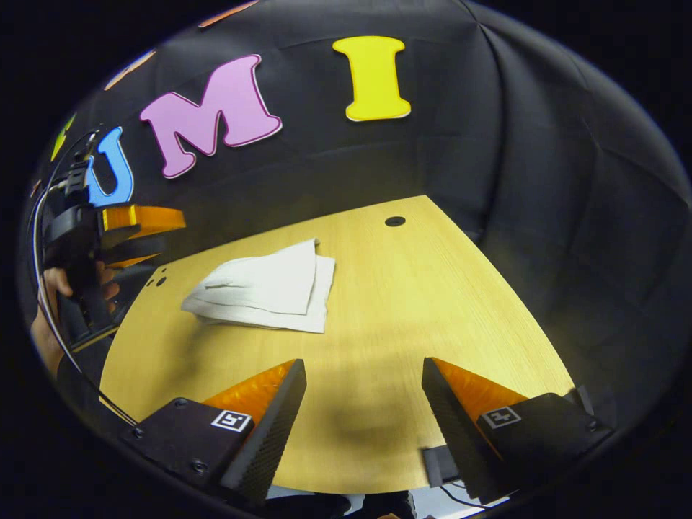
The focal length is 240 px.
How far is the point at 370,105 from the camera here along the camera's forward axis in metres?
0.442

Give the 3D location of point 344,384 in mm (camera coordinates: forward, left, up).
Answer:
(278, 4, -197)

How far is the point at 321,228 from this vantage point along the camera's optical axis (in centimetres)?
66.9

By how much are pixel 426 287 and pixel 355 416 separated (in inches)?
10.71

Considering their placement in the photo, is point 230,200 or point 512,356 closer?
point 512,356

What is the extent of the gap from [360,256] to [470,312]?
276mm

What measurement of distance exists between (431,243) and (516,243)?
0.355 metres

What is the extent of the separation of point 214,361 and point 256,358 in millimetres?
104

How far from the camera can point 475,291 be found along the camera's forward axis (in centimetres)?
34.9

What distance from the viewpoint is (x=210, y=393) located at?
288 millimetres

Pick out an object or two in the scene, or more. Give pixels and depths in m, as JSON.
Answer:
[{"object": "trousers", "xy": [269, 288], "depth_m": 0.431}]

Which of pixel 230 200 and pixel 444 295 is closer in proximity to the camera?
pixel 444 295

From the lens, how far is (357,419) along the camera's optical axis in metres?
0.228

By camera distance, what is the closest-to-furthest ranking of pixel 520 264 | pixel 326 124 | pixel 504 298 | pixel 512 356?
pixel 512 356
pixel 504 298
pixel 326 124
pixel 520 264

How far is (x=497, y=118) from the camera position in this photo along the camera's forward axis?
43.4 centimetres

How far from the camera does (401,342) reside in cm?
31.4

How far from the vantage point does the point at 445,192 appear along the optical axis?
660 millimetres

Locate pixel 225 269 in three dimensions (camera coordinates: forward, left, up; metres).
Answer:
(0.529, 0.305, -0.026)
